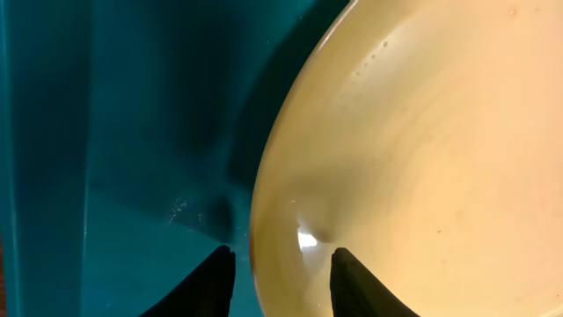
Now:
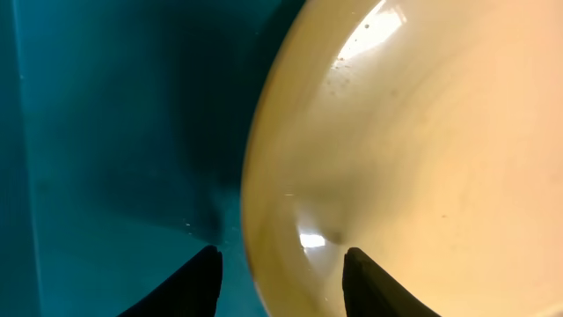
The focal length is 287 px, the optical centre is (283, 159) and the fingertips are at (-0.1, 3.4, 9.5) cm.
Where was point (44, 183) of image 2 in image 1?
[98, 181]
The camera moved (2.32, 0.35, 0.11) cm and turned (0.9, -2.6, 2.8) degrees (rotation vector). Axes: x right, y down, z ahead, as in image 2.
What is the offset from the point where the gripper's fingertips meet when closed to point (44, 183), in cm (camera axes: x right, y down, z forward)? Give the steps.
Same point in image 1: (98, 181)
Lens distortion: small
Without the rotation = (98, 181) rotated by (-0.9, 2.6, -2.8) degrees = (117, 193)
Disparity in x = 117 - 44 = 73 px
Pixels from centre = 117 - 283 = -166 px
Depth = (focal length * move right - pixels from centre * move ahead) / disparity = (287 * 2.32 - (-166) * 0.11) / 73 = (665.84 - (-18.26)) / 73 = 684.1 / 73 = 9.4 cm
Right of the camera = (x - centre x) * depth / focal length = (44 - 283) * 9.4 / 287 = -7.8 cm
Down from the camera = (y - centre y) * depth / focal length = (183 - 159) * 9.4 / 287 = 0.8 cm
From the fingertips = (right, down, depth) - fingertips = (-7.8, 0.8, 9.4) - (-0.1, 3.4, 9.5) = (-7.7, -2.6, -0.1) cm
Is that point where the fingertips would close? no
